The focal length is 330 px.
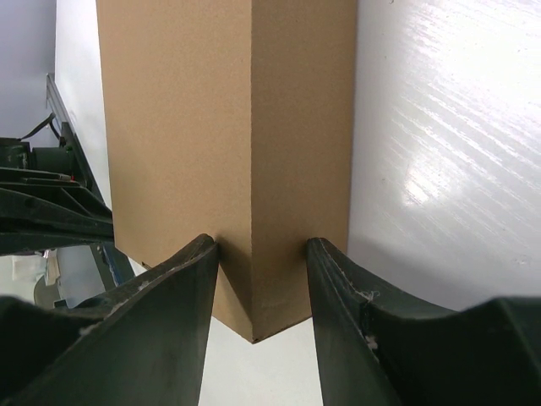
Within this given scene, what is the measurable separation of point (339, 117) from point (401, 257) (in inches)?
2.73

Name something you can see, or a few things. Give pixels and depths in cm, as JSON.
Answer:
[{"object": "box", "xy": [220, 128], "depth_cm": 14.0}]

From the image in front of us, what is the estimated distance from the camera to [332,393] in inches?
3.77

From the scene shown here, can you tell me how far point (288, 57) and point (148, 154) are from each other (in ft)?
0.36

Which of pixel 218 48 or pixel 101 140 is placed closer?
pixel 218 48

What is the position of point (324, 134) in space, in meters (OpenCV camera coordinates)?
(0.025, -0.029, 0.147)

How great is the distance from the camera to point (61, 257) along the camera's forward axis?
849mm

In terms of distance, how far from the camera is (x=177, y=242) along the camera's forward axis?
0.594 ft

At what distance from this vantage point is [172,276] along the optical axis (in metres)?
0.09

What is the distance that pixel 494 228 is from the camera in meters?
0.12

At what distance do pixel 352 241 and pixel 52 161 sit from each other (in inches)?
23.04

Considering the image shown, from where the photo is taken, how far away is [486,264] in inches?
4.82

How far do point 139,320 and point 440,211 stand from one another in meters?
0.12

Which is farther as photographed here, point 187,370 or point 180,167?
point 180,167

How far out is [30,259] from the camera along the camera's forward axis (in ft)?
2.88

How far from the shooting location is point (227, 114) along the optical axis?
0.14 metres

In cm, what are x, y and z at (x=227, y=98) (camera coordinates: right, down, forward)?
(-1.6, -4.1, 13.4)

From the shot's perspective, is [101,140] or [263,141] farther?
[101,140]
